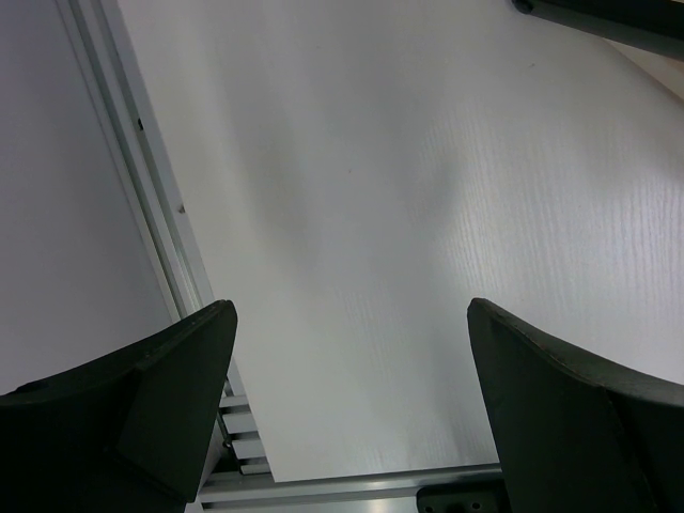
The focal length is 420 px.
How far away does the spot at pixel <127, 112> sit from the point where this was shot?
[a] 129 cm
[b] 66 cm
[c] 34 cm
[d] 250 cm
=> [c] 34 cm
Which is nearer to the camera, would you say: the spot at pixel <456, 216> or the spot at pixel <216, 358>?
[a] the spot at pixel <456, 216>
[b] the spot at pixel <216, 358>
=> [b] the spot at pixel <216, 358>
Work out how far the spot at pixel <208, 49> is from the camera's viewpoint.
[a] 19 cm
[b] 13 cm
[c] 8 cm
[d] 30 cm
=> [d] 30 cm
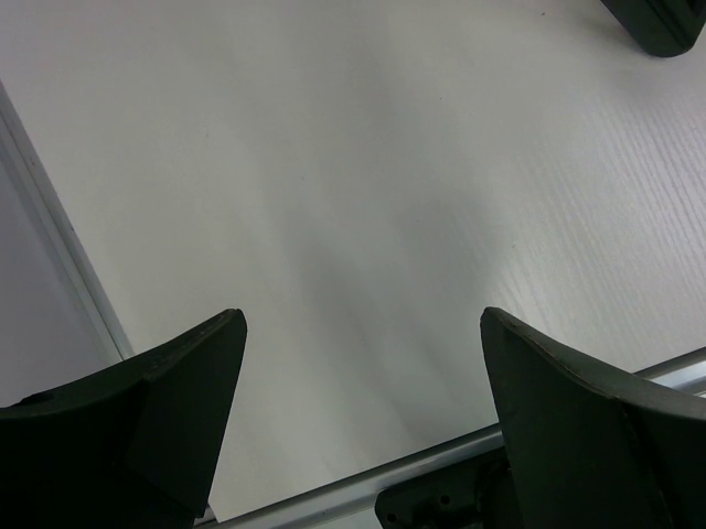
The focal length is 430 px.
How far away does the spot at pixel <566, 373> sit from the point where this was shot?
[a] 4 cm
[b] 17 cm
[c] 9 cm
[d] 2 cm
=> [c] 9 cm
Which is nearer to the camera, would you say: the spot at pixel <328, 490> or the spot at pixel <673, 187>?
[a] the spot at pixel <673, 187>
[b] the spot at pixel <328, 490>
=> [a] the spot at pixel <673, 187>
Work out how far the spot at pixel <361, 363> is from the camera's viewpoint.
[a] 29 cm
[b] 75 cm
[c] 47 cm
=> [a] 29 cm
